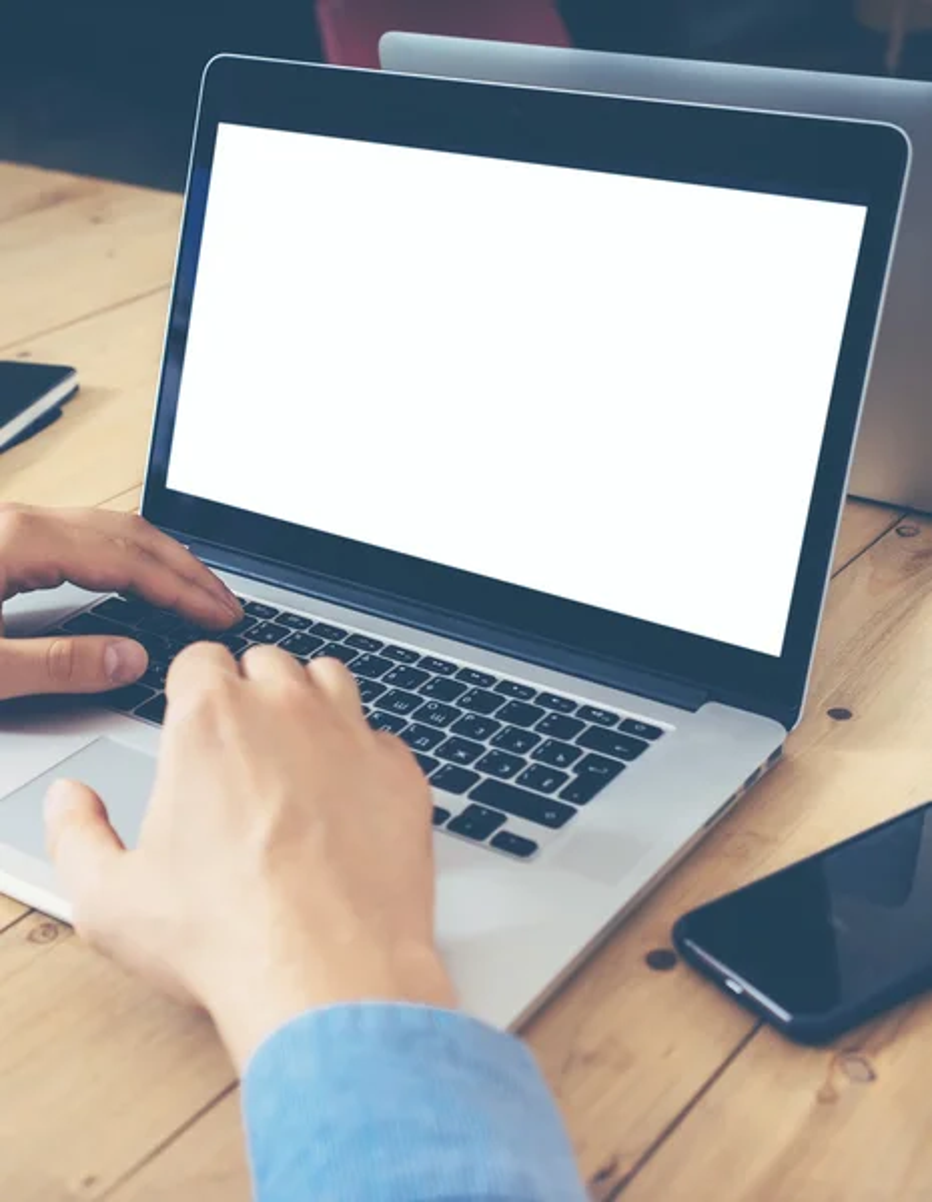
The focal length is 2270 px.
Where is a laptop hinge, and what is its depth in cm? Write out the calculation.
Location: (451, 628)
Opposite edges: (167, 531), (704, 700)
Span in pixels = √((704 - 167)² + (700 - 531)²) = 563 px
Real span ≈ 23.9 cm
Distance from the camera = focal length · real span / span in pixels = 2270 · 23.9 / 563 = 96.4 cm
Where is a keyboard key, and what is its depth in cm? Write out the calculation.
Location: (524, 804)
Opposite edges: (474, 790), (570, 818)
Span in pixels = √((570 - 474)² + (818 - 790)²) = 100 px
Real span ≈ 3.8 cm
Distance from the camera = focal length · real span / span in pixels = 2270 · 3.8 / 100 = 86.3 cm
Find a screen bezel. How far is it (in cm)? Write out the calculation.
Location: (582, 147)
Opposite edges: (197, 129), (840, 489)
Span in pixels = √((840 - 197)² + (489 - 129)²) = 737 px
Real span ≈ 30.4 cm
Distance from the camera = focal length · real span / span in pixels = 2270 · 30.4 / 737 = 93.6 cm
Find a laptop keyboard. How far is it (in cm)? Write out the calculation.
Location: (423, 706)
Opposite edges: (87, 610), (622, 772)
Span in pixels = √((622 - 87)² + (772 - 610)²) = 559 px
Real span ≈ 22.1 cm
Distance from the camera = focal length · real span / span in pixels = 2270 · 22.1 / 559 = 89.7 cm
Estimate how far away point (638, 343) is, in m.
0.924
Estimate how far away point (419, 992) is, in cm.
74.5
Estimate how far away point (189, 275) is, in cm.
105.7
